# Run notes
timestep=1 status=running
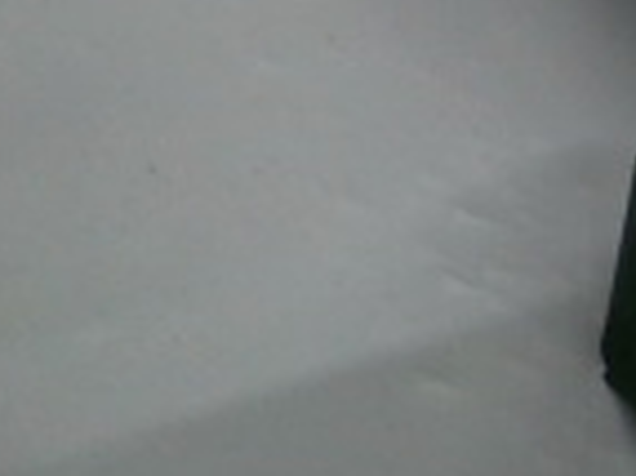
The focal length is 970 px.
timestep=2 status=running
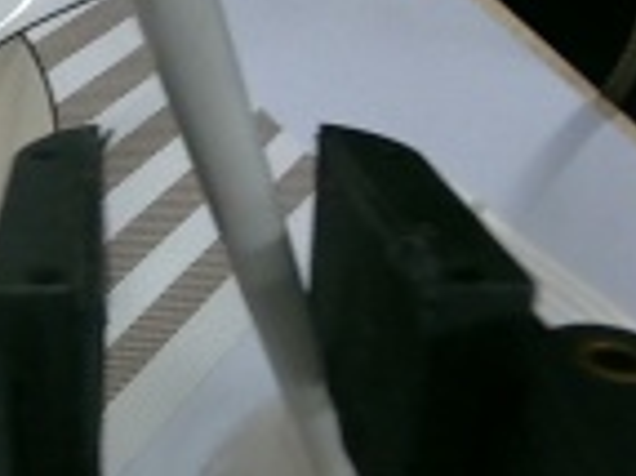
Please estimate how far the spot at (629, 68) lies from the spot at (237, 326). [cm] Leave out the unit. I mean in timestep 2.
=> 28.1
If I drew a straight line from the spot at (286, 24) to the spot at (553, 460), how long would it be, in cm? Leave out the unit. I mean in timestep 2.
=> 32.2
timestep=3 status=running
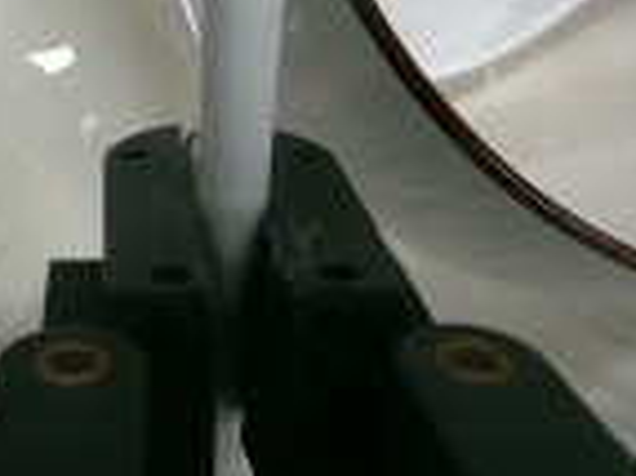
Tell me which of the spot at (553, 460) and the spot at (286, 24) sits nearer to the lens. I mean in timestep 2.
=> spot at (553, 460)
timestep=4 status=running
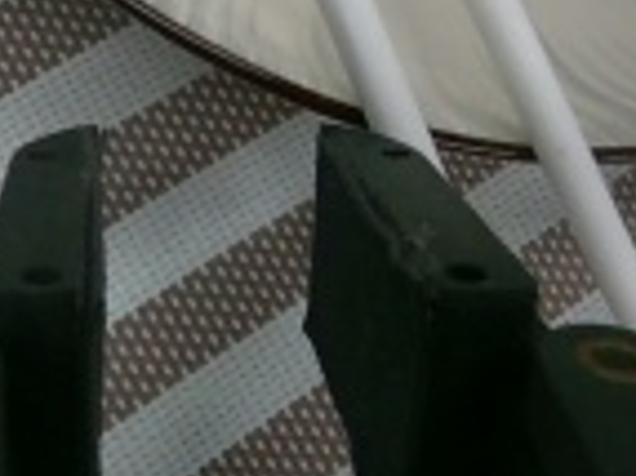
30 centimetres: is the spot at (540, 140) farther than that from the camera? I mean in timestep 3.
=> no
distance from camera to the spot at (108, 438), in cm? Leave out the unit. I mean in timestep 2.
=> 26.5
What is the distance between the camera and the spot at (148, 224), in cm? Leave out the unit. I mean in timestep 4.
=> 13.1
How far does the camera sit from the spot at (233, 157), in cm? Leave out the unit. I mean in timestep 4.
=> 13.6
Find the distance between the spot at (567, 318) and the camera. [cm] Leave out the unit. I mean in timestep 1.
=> 10.8
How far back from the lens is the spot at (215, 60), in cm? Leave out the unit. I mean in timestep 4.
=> 10.1
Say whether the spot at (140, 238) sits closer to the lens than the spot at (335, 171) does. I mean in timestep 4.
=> no
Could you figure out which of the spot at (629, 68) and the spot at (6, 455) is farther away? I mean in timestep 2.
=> spot at (629, 68)
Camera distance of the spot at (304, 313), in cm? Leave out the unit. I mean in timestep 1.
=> 10.3
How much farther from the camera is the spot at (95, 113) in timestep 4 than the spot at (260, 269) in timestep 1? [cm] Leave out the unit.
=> 2.5
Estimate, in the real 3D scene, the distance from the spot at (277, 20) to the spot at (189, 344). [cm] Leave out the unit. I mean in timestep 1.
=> 4.0
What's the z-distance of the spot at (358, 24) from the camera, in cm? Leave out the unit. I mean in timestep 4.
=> 9.2
